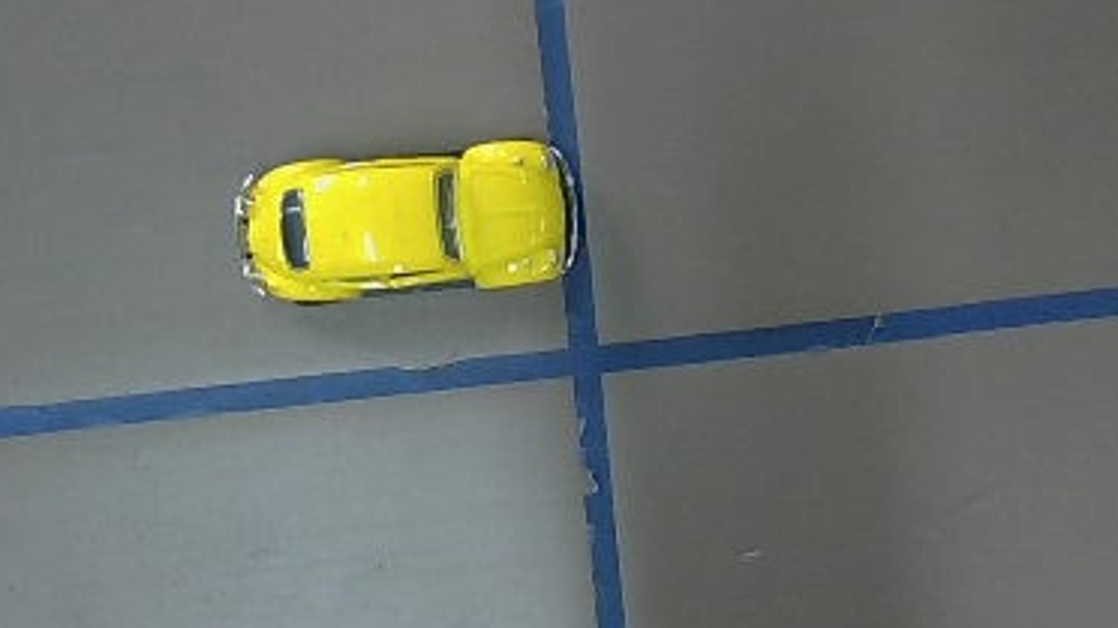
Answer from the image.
**What's the biggest dimension of the yellow car? No need to be exact.**
113 mm.

**Depth to the yellow car, please. No need to be exact.**
451 mm.

**Determine the physical width of the yellow car. No need to be exact.**
42 mm.

